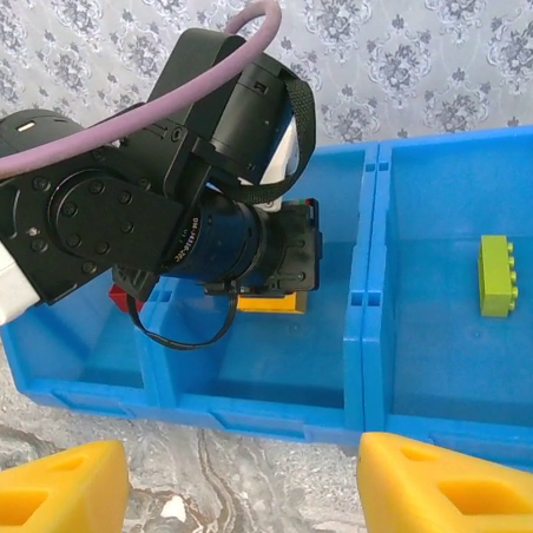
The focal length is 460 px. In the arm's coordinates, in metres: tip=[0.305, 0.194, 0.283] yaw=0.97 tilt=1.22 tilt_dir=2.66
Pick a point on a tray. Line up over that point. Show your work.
Tray: pixel (373, 236)
Spot straight below the gripper: below the picture
Offset right in the picture ≈ 0.054 m
Offset up in the picture ≈ 0.211 m
Picture right, in the arm's axes = (cos(yaw), sin(yaw)) = (cos(0.97), sin(0.97)) = (0.565, 0.825)
Picture up, in the arm's axes = (-sin(yaw), cos(yaw)) = (-0.825, 0.565)
Move = offset right · picture right + offset up · picture up = 0.054 · (0.565, 0.825) + 0.211 · (-0.825, 0.565) = (-0.144, 0.164) m
Target = tip + move = (0.305, 0.194) + (-0.144, 0.164) = (0.161, 0.358) m
Length of the move = √((-0.144)² + 0.164²) = 0.218 m
Lined up to begin with (within 0.02 m)? 0.218 ≥ 0.02, so no
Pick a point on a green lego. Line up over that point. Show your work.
Green lego: pixel (497, 275)
Spot straight below the gripper: below the picture
Offset right in the picture ≈ 0.146 m
Offset up in the picture ≈ 0.218 m
Picture right, in the arm's axes = (cos(yaw), sin(yaw)) = (cos(0.97), sin(0.97)) = (0.565, 0.825)
Picture up, in the arm's axes = (-sin(yaw), cos(yaw)) = (-0.825, 0.565)
Move = offset right · picture right + offset up · picture up = 0.146 · (0.565, 0.825) + 0.218 · (-0.825, 0.565) = (-0.097, 0.244) m
Target = tip + move = (0.305, 0.194) + (-0.097, 0.244) = (0.208, 0.438) m
Length of the move = √((-0.097)² + 0.244²) = 0.263 m
Lined up to begin with (within 0.02 m)? 0.263 ≥ 0.02, so no
